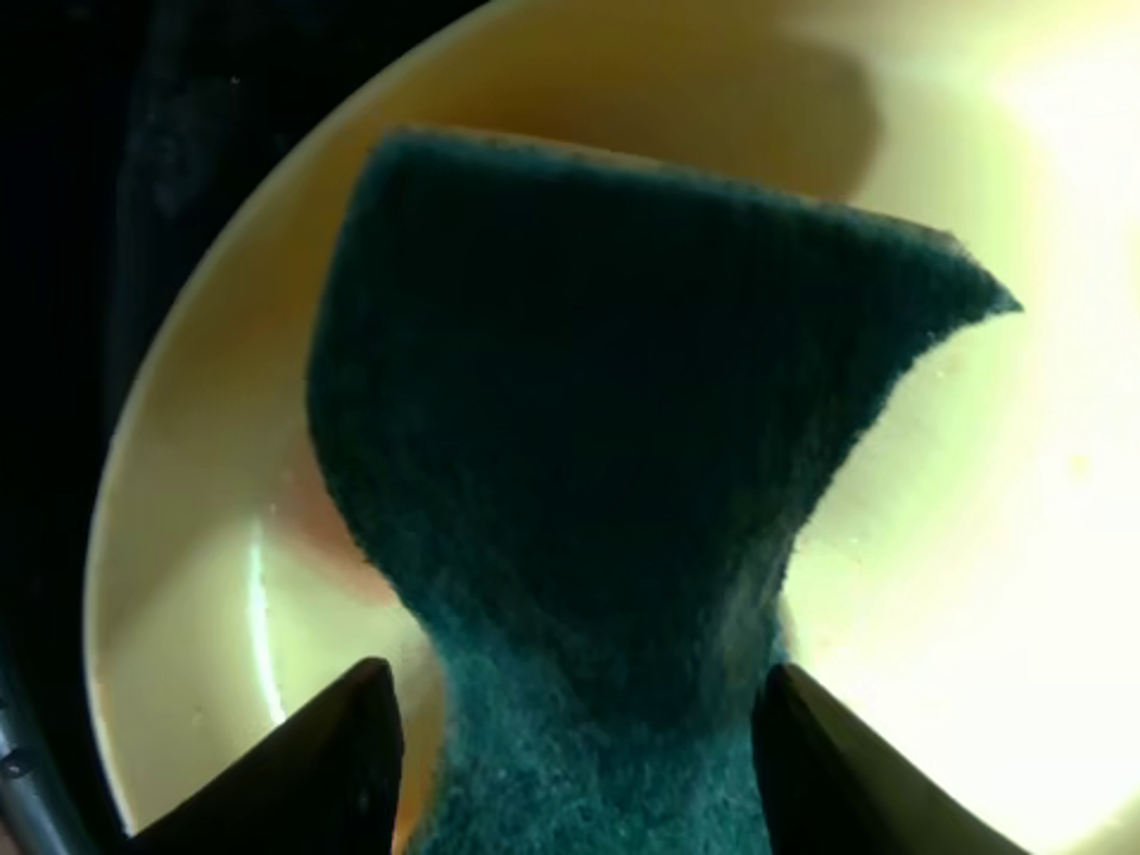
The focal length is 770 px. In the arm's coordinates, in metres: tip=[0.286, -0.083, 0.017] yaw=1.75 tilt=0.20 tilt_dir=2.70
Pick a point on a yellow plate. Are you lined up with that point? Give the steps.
Yellow plate: at (1098, 476)
Where the gripper would land: (553, 604)
Offset right in the picture ≈ 0.086 m
Offset up in the picture ≈ 0.018 m
Picture right, in the arm's axes = (cos(yaw), sin(yaw)) = (cos(1.75), sin(1.75)) = (-0.178, 0.984)
Picture up, in the arm's axes = (-sin(yaw), cos(yaw)) = (-0.984, -0.178)
Move = offset right × picture right + offset up × picture up = 0.086 × (-0.178, 0.984) + 0.018 × (-0.984, -0.178) = (-0.033, 0.081) m
New position = tip + move = (0.286, -0.083) + (-0.033, 0.081) = (0.253, -0.002) m
Distance to move = √((-0.033)² + 0.081²) = 0.087 m
Lined up (within 0.02 m)? 0.087 ≥ 0.02, so no
